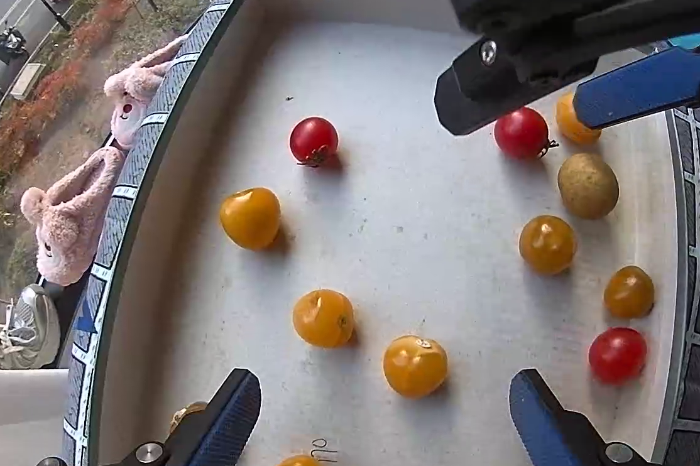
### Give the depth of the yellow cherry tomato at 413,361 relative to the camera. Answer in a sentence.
Along the camera's viewing axis, the yellow cherry tomato at 413,361 is 0.127 meters out.

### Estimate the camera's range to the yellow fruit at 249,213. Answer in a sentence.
The yellow fruit at 249,213 lies at roughly 0.136 meters from the camera.

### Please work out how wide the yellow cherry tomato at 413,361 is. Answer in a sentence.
To fit around the yellow cherry tomato at 413,361, the fingers should spread 0.022 meters.

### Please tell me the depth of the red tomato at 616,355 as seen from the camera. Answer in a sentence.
The picture puts the red tomato at 616,355 at a depth of 0.129 meters.

